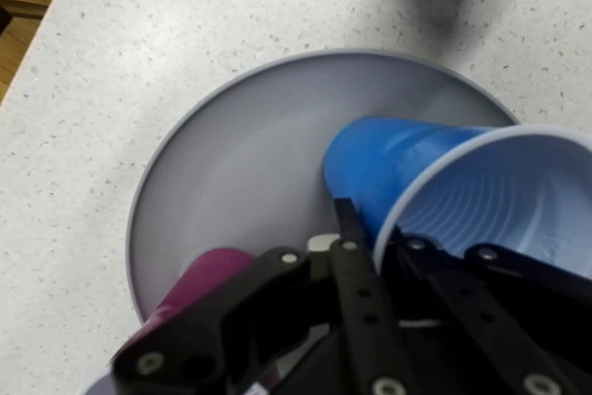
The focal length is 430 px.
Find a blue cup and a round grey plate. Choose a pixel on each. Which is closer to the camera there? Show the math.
Blue cup: pixel (516, 186), depth ~ 17.5 cm
Round grey plate: pixel (232, 192), depth ~ 26.3 cm
Compare the depths: 17.5 < 26.3
Closer: blue cup
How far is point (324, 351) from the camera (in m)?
0.089
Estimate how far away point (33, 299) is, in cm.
29.1
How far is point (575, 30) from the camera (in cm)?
23.7
